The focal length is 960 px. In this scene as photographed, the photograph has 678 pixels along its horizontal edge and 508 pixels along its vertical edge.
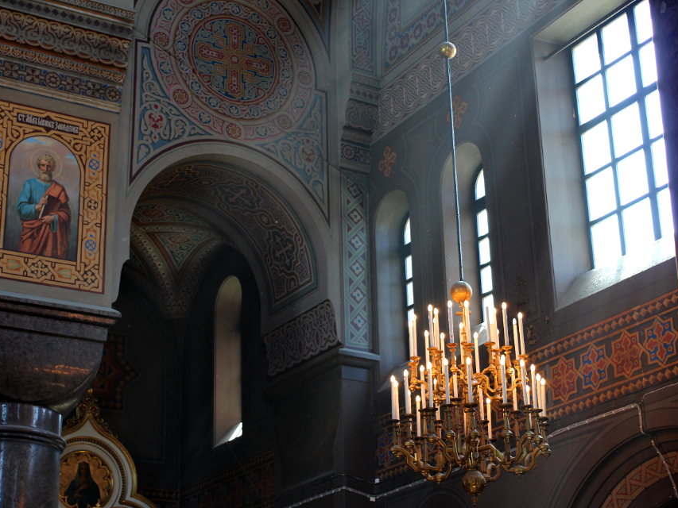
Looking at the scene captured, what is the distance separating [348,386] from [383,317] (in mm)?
813

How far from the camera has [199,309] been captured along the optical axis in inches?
502

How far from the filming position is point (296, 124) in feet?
32.3

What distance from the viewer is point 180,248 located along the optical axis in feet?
40.5

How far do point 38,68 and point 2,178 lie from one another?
102 cm

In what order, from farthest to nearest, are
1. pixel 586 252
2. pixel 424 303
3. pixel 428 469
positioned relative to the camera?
pixel 424 303
pixel 586 252
pixel 428 469

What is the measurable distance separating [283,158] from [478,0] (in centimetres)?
246

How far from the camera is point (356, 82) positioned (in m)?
9.96

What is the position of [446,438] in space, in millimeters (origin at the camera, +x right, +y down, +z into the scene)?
(662, 1140, 5919)

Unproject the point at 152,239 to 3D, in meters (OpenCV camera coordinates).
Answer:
(-2.36, -0.19, 12.11)

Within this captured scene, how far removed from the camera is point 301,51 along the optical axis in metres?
10.0

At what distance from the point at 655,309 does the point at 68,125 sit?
4899mm

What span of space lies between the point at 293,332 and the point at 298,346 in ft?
0.53

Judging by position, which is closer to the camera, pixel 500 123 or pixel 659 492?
pixel 659 492

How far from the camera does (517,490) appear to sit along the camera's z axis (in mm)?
7435

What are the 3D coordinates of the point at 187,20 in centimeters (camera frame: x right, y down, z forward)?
(-149, -230, 941)

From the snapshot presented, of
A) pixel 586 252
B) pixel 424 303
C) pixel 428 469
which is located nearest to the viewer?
pixel 428 469

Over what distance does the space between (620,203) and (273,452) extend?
4704 mm

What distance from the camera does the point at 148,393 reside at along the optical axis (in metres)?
12.4

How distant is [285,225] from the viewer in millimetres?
9906

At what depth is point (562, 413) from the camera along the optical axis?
7123mm

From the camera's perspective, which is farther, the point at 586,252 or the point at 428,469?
the point at 586,252

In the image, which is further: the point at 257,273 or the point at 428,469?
the point at 257,273
